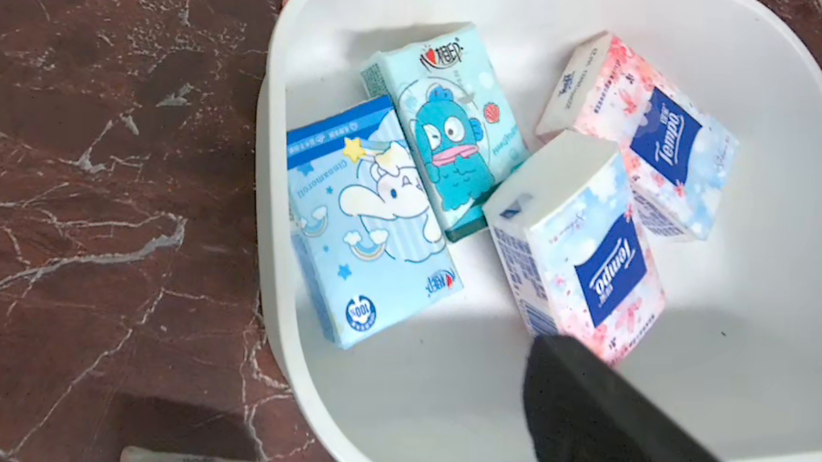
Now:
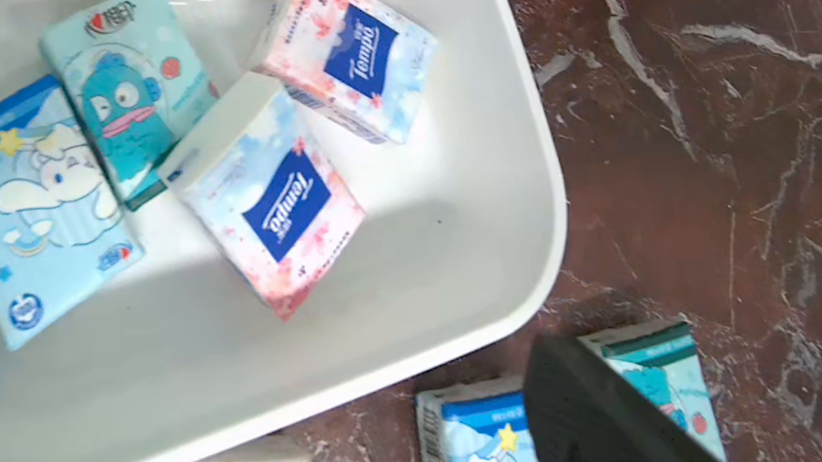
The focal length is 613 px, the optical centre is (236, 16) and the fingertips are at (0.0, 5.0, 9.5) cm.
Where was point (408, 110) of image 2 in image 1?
[710, 207]
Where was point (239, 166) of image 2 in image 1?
[579, 218]
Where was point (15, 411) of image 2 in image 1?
[349, 407]
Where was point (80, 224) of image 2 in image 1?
[412, 241]
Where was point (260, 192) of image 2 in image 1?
[592, 249]
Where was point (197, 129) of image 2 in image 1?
[518, 176]
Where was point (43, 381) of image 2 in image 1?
[377, 385]
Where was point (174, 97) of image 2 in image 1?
[494, 141]
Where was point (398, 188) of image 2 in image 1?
[686, 287]
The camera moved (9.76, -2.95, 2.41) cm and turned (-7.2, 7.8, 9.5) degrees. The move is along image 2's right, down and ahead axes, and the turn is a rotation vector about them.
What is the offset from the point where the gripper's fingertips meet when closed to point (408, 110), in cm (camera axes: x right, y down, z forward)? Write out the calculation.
Same point in image 1: (710, 207)
Lens distortion: small
Corrected for the turn = (710, 207) rotated by (7.2, -7.8, -9.5) degrees = (596, 48)
Shift in x = 596 - 408 = 188 px
Pixels from centre = 596 - 236 = 360 px
Depth = (focal length * move right - pixels from centre * move ahead) / shift = (613 * 9.76 - 360 * 2.41) / 188 = (5982.88 - 867.6) / 188 = 5115.28 / 188 = 27.2 cm
Right of the camera ≈ 7.6 cm
Down from the camera ≈ 3.9 cm
From the fingertips = (right, down, depth) - fingertips = (7.6, 3.9, 27.2) - (0.0, 5.0, 9.5) = (7.6, -1.1, 17.7) cm
Would the fingertips close on that exact spot? no
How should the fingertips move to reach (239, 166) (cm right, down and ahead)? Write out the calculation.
Same point in image 1: (579, 218)
Lens distortion: small
Corrected for the turn = (579, 218) rotated by (7.2, -7.8, -9.5) degrees = (489, 79)
Shift in x = 489 - 239 = 250 px
Pixels from centre = 489 - 236 = 253 px
Depth = (focal length * move right - pixels from centre * move ahead) / shift = (613 * 9.76 - 253 * 2.41) / 250 = (5982.88 - 609.73) / 250 = 5373.15 / 250 = 21.5 cm
Right of the camera ≈ 0.1 cm
Down from the camera ≈ 4.9 cm
From the fingertips = (right, down, depth) - fingertips = (0.1, 4.9, 21.5) - (0.0, 5.0, 9.5) = (0.1, -0.1, 12.0) cm
Would the fingertips close on that exact spot? no
